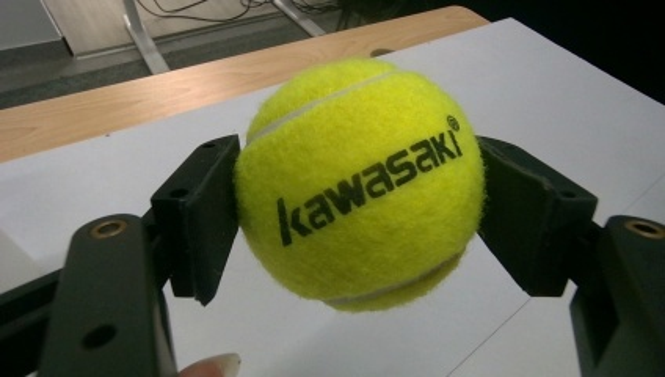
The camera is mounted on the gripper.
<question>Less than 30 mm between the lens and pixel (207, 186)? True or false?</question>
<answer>False</answer>
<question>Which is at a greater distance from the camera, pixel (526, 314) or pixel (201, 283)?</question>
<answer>Pixel (526, 314)</answer>
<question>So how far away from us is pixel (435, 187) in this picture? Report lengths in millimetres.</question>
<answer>78 mm</answer>
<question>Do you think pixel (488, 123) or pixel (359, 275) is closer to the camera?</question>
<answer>Pixel (359, 275)</answer>
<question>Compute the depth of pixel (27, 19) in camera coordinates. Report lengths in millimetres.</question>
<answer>1291 mm</answer>
